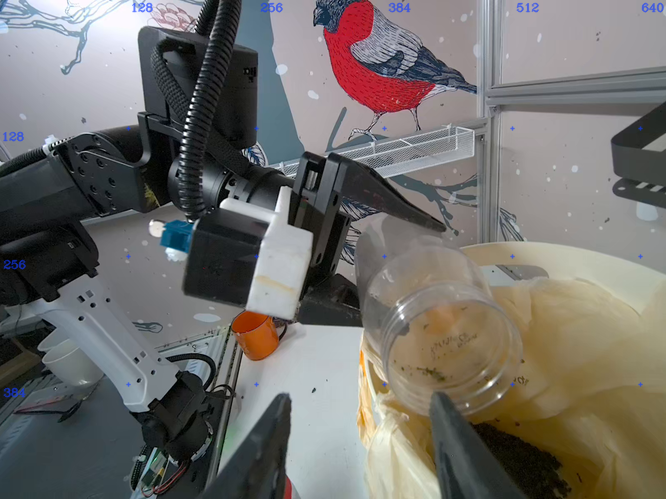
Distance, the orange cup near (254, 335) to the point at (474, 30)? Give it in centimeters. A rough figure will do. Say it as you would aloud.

eighty centimetres

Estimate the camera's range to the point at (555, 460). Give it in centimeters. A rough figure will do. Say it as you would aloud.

thirty-five centimetres

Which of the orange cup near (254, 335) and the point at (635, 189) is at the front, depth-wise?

the point at (635, 189)

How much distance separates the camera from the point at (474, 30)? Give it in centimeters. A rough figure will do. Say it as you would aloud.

fifty-nine centimetres

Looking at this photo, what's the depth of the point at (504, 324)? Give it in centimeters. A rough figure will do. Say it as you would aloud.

twelve centimetres

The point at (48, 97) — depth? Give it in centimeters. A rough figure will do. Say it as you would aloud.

fifty-seven centimetres

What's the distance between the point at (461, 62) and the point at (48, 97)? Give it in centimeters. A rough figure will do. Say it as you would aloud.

eighty-four centimetres

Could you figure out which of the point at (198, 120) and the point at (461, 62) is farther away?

the point at (461, 62)

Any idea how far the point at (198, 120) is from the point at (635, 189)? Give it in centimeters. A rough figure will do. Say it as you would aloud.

forty-two centimetres

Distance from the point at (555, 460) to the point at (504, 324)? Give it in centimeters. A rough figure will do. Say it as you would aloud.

forty centimetres

